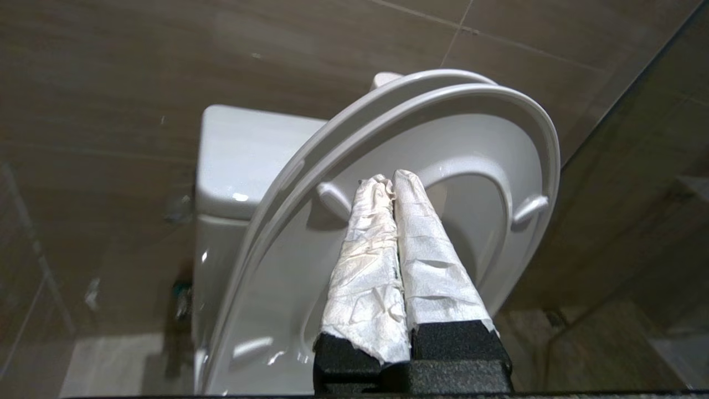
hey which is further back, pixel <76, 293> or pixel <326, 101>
Pixel <76, 293> sits farther back.
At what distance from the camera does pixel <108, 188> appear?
57.9 centimetres from the camera.
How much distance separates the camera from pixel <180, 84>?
Pixel <180, 84> sits about 49.5 centimetres away.
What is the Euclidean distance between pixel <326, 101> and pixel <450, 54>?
They're about 21.0 centimetres apart.
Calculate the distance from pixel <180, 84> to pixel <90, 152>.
Around 17.8 centimetres, point to point.
